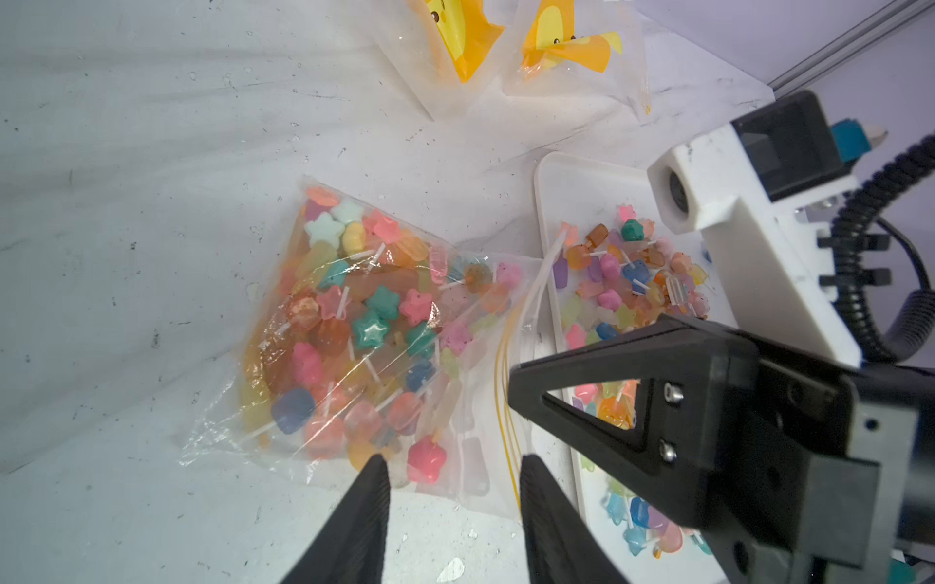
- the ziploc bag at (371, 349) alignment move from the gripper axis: left 56 millimeters / down 38 millimeters
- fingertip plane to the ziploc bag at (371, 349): 106 millimeters
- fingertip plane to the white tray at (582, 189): 277 millimeters
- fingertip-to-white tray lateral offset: right 123 millimeters
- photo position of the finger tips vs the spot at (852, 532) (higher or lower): higher
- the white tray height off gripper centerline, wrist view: up 21 millimeters
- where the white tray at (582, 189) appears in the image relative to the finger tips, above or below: above
